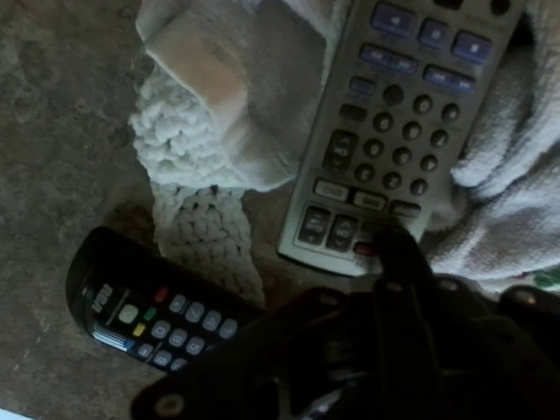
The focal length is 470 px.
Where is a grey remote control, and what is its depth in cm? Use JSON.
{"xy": [433, 20], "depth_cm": 13.6}
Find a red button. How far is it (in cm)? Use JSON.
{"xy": [364, 249], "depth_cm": 16.3}
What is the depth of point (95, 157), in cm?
20.8
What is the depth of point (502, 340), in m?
0.097
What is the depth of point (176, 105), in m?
0.153
